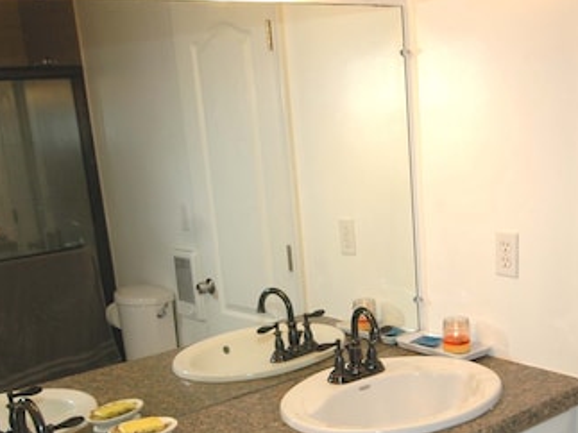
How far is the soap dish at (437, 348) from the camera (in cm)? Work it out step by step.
Opposite edges: (396, 339), (490, 351)
Physical span: about 27.1 cm
Span in the image = sqrt((490 - 396)^2 + (351 - 339)^2) = 95 px
Focal length: about 750 px
Distance = focal length * physical span / span in the image = 750 * 27.1 / 95 = 213.9 cm
